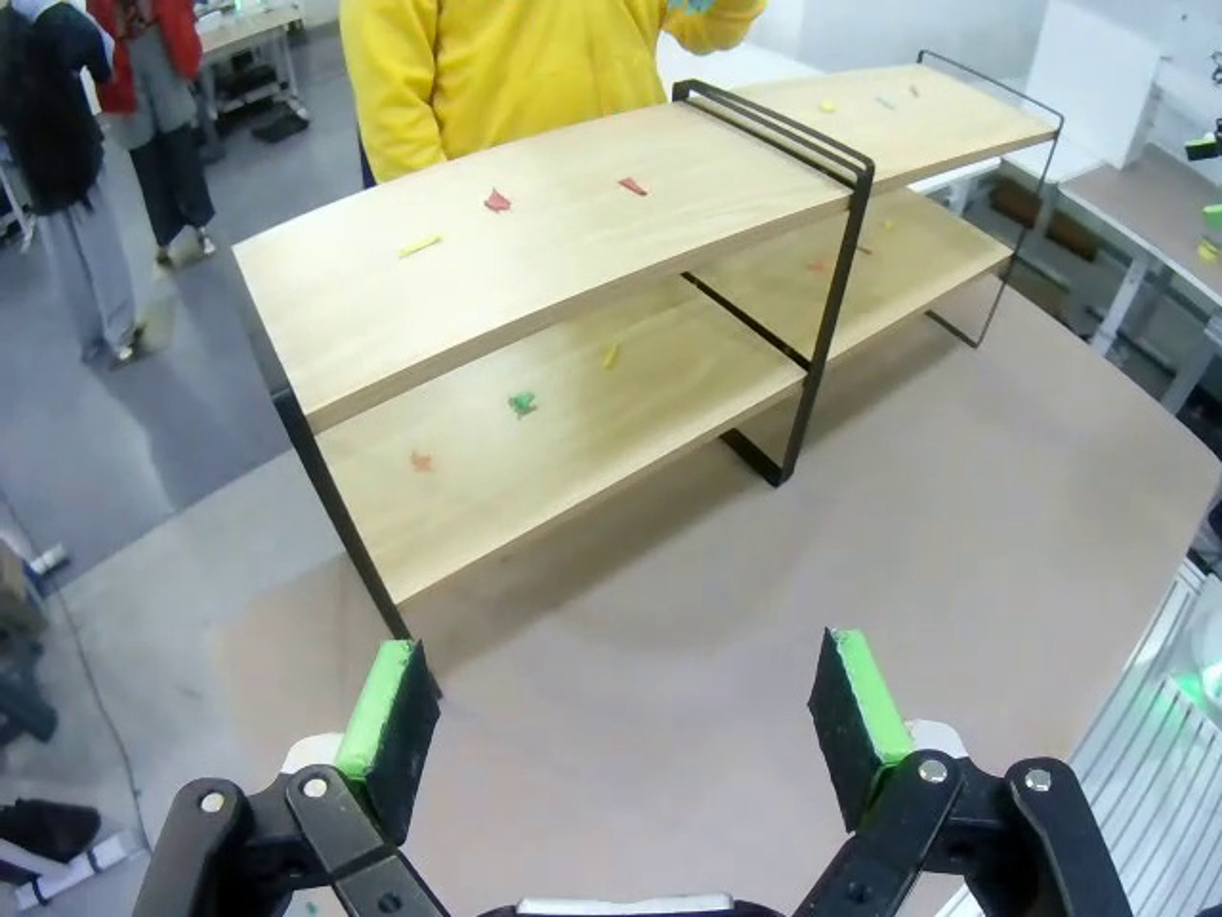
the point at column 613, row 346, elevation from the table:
15.7 centimetres.
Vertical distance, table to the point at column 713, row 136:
34.1 centimetres.
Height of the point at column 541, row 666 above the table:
0.0 centimetres.
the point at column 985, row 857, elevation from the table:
45.4 centimetres.
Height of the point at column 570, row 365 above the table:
15.6 centimetres.
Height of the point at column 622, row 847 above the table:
0.0 centimetres.
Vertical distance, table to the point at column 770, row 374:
15.8 centimetres.
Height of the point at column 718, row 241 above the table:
33.8 centimetres.
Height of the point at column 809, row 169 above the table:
34.1 centimetres.
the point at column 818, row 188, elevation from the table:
34.1 centimetres.
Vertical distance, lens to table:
56.7 centimetres.
